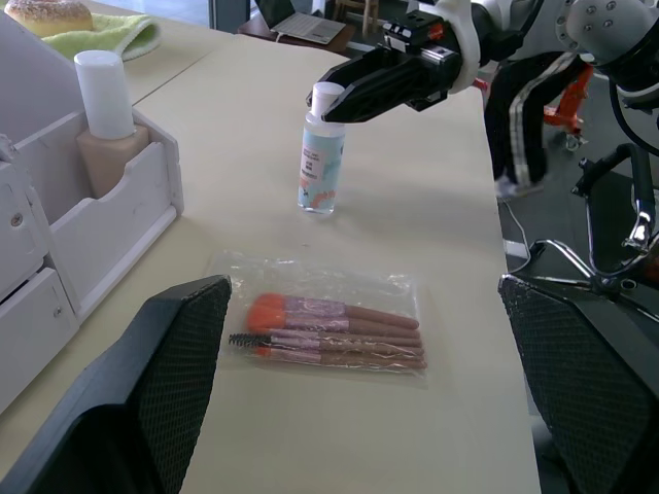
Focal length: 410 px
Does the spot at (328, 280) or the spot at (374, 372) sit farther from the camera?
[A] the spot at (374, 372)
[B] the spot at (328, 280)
[B] the spot at (328, 280)
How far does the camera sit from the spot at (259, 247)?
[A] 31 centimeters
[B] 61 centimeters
[A] 31 centimeters
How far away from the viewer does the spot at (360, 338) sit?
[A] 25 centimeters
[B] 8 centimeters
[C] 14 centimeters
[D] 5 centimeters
[A] 25 centimeters
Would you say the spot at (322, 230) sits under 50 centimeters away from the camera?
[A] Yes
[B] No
[A] Yes
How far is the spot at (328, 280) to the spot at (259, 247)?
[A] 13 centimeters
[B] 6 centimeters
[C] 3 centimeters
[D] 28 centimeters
[B] 6 centimeters
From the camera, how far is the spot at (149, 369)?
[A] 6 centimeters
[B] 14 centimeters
[A] 6 centimeters
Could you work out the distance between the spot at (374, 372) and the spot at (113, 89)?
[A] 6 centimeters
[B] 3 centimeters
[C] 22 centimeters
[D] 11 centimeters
[C] 22 centimeters
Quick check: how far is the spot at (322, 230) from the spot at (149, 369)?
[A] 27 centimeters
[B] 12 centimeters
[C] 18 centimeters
[A] 27 centimeters
